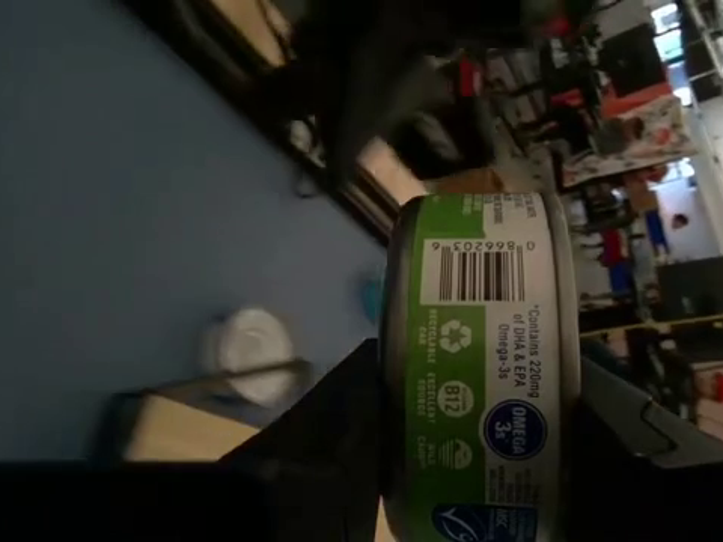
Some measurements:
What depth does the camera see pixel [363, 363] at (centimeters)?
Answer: Pixel [363, 363] sits about 9.0 centimeters away.
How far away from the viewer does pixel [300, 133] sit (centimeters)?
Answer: Estimated at 56.0 centimeters.
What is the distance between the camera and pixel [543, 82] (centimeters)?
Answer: 444.5 centimeters or so.
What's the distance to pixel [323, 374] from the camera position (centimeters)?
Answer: The camera is 53.3 centimeters from pixel [323, 374].
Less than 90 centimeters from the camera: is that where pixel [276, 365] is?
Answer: yes
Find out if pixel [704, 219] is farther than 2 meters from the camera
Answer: yes
